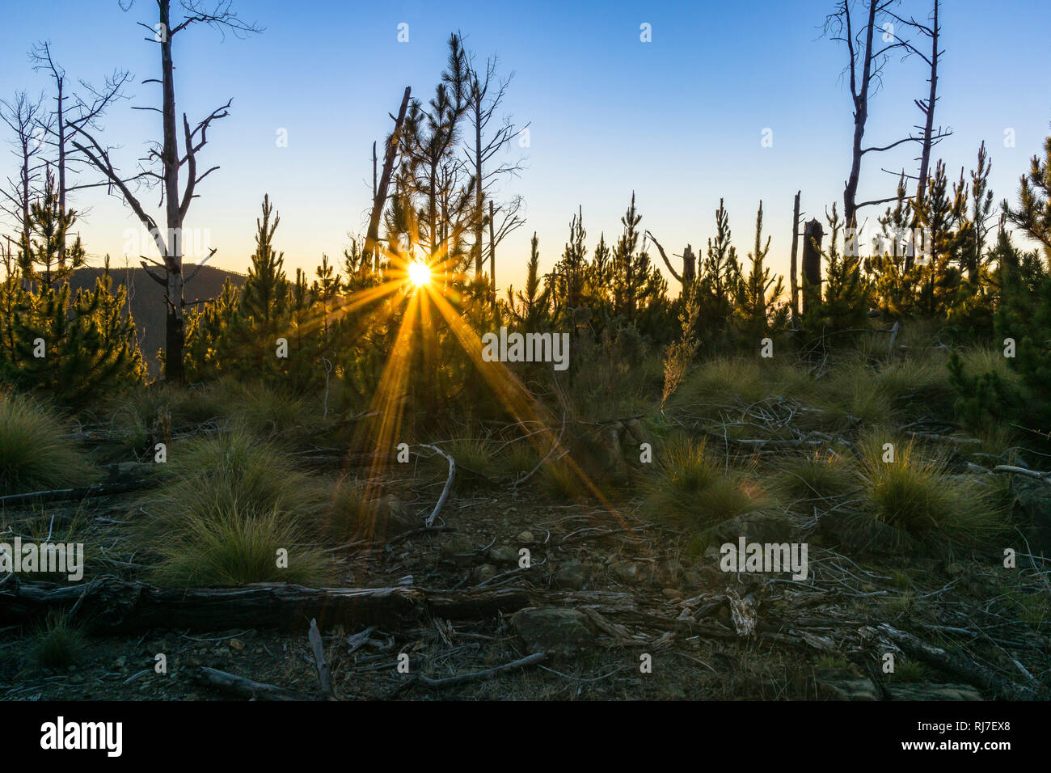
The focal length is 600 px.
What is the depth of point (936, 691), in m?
2.566
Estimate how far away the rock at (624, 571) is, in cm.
380.5
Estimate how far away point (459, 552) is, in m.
4.100
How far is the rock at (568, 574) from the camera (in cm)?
372.1
